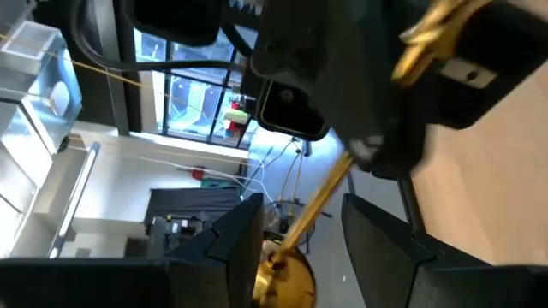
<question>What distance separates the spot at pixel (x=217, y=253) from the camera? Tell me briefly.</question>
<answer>I'd say 0.06 m.</answer>
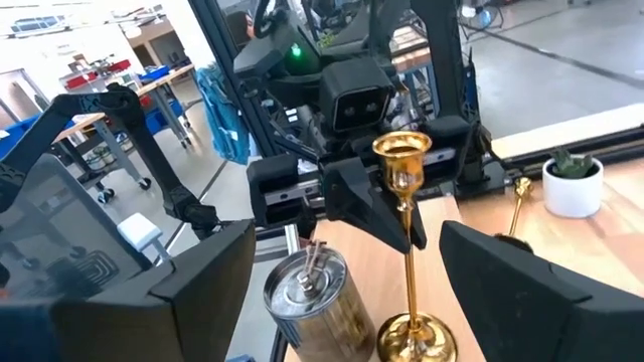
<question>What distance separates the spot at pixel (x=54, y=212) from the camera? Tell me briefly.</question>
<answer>I'd say 1.17 m.</answer>
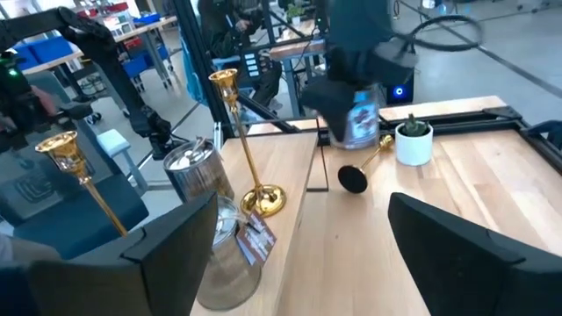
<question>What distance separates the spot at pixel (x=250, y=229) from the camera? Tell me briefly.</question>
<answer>I'd say 0.27 m.</answer>
